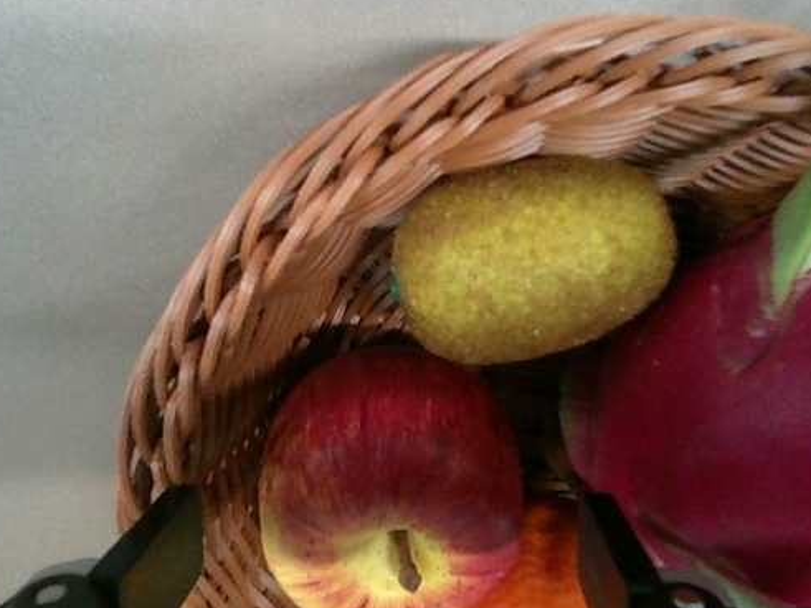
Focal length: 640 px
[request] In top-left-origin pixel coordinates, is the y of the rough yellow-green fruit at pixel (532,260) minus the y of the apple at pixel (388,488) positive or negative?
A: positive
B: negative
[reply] B
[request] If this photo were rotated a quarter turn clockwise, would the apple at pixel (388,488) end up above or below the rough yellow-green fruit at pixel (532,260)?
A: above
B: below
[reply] A
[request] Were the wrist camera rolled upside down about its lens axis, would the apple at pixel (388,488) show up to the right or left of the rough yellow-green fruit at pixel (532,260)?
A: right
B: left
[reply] A
